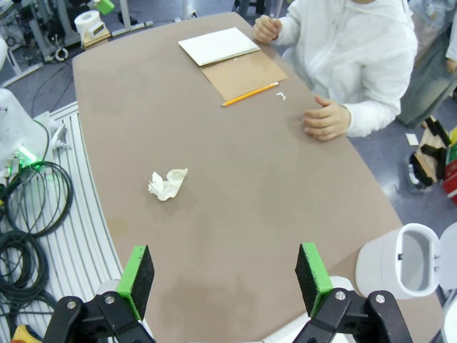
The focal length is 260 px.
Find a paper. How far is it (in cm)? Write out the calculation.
Position in the image: (166, 189)
Edge pixels: (153, 174), (179, 187)
Span in pixels = sqrt((179 - 153)**2 + (187 - 174)**2) = 29 px
Real span ~ 5.8 cm
Distance from the camera = focal length * real span / span in pixels = 260 * 5.8 / 29 = 52.0 cm
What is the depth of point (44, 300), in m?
0.488
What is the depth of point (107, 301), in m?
0.085
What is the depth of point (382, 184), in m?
1.661
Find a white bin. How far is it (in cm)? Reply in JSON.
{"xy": [383, 260], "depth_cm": 38.6}
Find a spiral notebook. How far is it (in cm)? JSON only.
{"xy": [211, 48], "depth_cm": 70.5}
